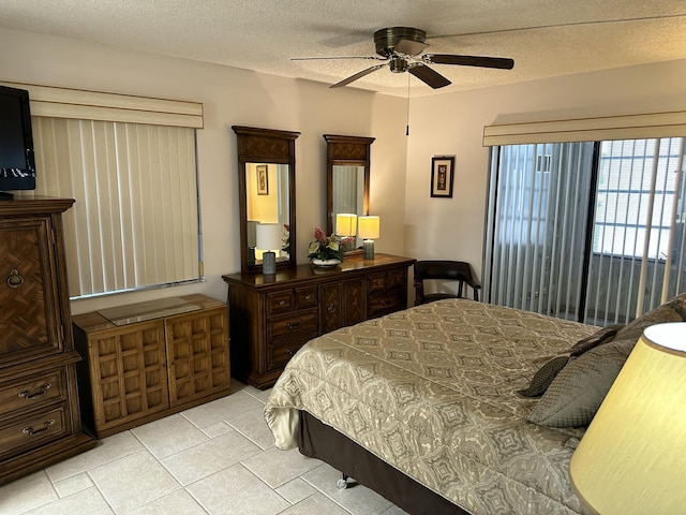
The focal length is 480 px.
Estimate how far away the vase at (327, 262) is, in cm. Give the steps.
Opposite edges: (310, 261), (341, 262)
Physical size ≈ 28.4 cm
Size in the image = √((341 − 310)² + (262 − 261)²) = 31 px
Depth = focal length × physical size ÷ size in the image = 480 × 28.4 ÷ 31 = 439.7 cm
